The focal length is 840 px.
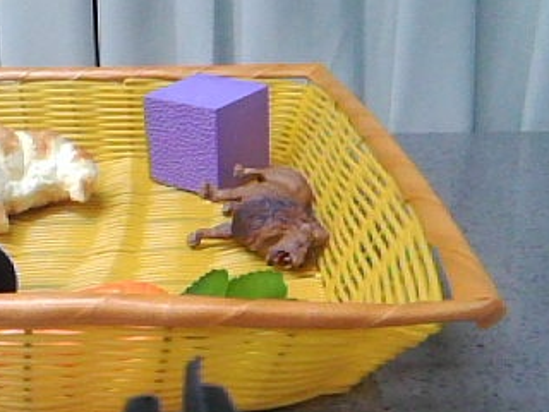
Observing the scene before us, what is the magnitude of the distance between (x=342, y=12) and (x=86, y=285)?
42.0 cm

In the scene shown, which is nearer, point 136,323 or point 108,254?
point 136,323

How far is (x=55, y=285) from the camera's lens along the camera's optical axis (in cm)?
41.9

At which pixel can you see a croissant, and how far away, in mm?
(11, 172), 491 mm

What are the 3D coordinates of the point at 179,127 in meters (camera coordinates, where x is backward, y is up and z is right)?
(-0.534, 0.050, -0.060)

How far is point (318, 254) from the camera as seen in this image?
1.466 feet

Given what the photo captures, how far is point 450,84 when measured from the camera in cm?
76.5

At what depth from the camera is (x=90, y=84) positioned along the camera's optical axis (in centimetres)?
60.3

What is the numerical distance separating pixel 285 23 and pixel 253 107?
0.695 ft

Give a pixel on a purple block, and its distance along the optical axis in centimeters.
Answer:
[206, 129], 52.1 centimeters

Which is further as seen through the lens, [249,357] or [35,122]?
[35,122]

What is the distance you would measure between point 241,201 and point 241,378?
0.194 m

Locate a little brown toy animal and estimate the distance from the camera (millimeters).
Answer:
(271,218), 443 millimeters

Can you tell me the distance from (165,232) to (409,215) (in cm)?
17.6

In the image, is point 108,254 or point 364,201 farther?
point 108,254

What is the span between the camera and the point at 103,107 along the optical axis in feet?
1.986

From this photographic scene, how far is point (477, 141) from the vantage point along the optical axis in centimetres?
74.7

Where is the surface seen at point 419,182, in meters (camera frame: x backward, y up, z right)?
(-0.382, 0.010, 0.063)

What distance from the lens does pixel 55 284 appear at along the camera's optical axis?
42.1 cm

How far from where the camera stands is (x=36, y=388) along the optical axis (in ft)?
0.918
